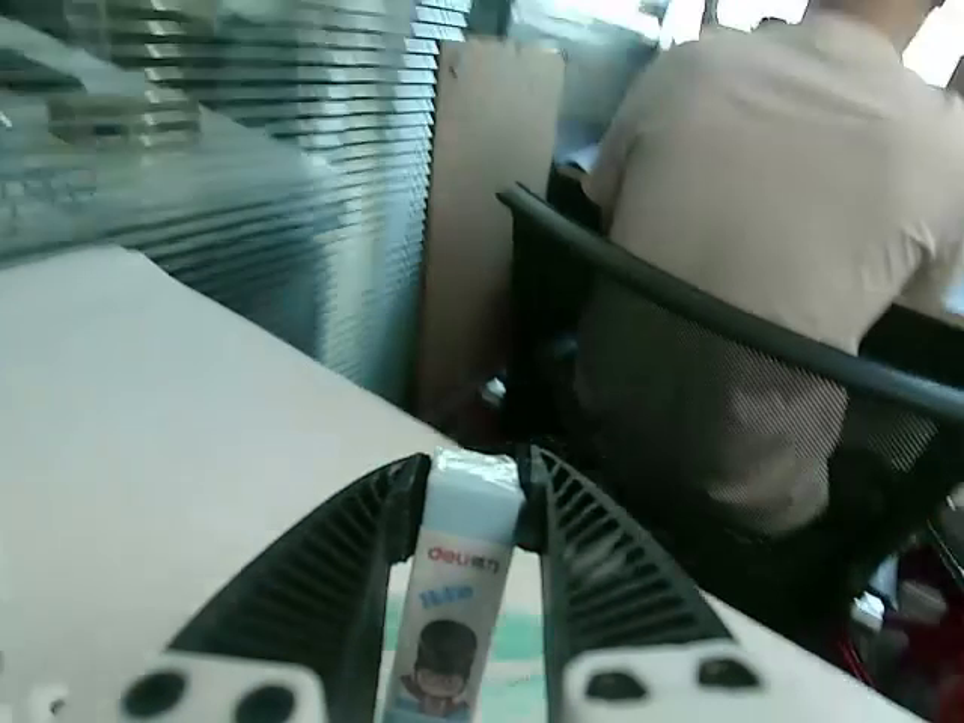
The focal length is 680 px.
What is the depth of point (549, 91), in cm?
131.3
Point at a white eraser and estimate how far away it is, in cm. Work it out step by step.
Location: (455, 589)
Edge pixels: (408, 583), (500, 601)
Apparent size = sqrt((500 - 408)^2 + (601 - 583)^2) = 94 px
True size ≈ 1.8 cm
Depth = focal length * true size / apparent size = 680 * 1.8 / 94 = 13.0 cm
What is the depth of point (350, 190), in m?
1.090
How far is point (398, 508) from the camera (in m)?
0.117
